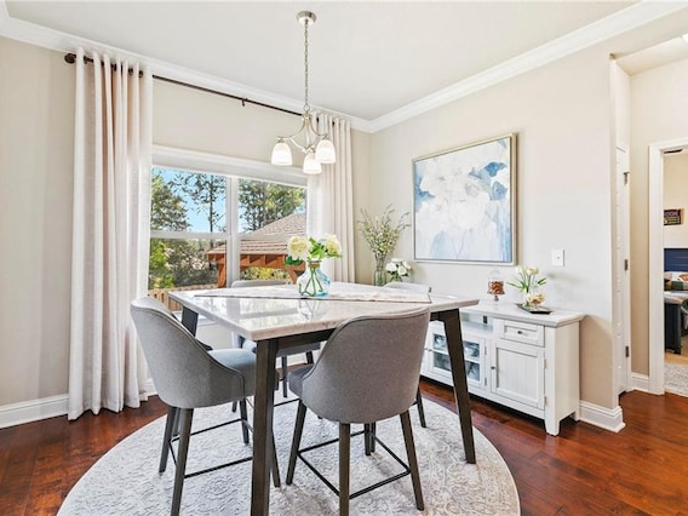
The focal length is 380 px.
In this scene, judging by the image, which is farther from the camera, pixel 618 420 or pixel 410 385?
pixel 618 420

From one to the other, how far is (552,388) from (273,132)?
10.4ft

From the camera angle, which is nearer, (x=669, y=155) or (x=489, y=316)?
(x=489, y=316)

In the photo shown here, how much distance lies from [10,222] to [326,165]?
267 centimetres

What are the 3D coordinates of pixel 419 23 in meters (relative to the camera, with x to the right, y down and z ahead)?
(0.50, -1.55, 2.53)

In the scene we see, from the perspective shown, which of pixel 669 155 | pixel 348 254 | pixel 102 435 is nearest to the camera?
pixel 102 435

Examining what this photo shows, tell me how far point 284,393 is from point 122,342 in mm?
1262

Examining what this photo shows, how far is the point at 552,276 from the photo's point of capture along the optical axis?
9.39 feet

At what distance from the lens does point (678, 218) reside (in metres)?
5.55

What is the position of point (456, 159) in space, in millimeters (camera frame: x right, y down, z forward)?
(1033, -911, 3521)

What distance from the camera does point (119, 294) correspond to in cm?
281

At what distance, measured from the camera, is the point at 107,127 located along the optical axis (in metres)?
2.77

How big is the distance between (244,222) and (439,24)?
91.5 inches

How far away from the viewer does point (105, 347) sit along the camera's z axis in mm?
2773

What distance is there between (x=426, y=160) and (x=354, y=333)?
9.29 feet

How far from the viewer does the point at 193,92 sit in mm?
3273

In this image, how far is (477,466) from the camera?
6.73 ft

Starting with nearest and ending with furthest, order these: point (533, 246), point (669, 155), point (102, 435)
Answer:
point (102, 435) < point (533, 246) < point (669, 155)

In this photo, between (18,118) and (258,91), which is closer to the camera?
(18,118)

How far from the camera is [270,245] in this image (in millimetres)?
3861

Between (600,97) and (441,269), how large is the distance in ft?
6.01

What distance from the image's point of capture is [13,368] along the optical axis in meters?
2.57

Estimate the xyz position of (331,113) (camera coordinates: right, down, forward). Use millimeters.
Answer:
(-138, -1552, 4086)
